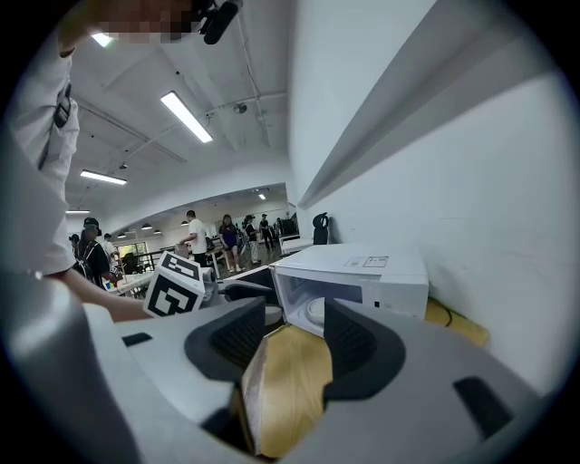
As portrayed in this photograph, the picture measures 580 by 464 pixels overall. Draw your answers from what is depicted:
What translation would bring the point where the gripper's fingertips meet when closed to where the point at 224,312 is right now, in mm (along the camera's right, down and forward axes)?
(-28, -11, -45)

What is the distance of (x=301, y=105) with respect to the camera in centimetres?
110.5

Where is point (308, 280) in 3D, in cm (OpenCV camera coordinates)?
(7.9, 22.6, 60.6)

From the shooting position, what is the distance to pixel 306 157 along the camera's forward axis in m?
1.398

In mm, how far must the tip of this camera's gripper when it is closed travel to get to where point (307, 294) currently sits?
529

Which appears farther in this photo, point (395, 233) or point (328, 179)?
point (328, 179)

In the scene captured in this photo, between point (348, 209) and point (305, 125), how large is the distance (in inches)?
37.07

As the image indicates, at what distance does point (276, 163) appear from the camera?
3.330 metres

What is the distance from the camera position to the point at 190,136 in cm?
225.6

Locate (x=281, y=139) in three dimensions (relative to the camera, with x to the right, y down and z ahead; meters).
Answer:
(-0.252, -2.305, 3.016)

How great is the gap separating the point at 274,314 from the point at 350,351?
5.83 inches

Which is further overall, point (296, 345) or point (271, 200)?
point (271, 200)

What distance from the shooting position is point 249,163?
10.739 feet

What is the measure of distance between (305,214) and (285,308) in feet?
9.303

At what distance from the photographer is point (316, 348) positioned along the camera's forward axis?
0.339m

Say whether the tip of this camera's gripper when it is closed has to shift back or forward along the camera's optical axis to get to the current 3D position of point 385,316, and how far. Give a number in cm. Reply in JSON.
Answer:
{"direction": "back", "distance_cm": 4.7}

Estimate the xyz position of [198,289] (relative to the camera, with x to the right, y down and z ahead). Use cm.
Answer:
(-10.4, 6.5, 13.0)

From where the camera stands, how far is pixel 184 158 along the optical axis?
295.9 centimetres

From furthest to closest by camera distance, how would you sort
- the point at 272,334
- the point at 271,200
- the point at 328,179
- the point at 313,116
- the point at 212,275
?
the point at 271,200
the point at 328,179
the point at 313,116
the point at 272,334
the point at 212,275

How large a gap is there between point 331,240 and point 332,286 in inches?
43.22

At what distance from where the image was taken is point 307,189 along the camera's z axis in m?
1.732

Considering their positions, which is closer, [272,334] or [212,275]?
[212,275]

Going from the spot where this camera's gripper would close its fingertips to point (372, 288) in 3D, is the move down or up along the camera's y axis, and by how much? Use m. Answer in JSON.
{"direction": "down", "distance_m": 0.061}

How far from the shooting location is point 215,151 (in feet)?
10.344

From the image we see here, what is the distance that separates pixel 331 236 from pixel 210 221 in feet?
15.489

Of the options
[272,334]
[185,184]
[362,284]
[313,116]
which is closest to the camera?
[362,284]

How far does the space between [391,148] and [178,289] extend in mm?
789
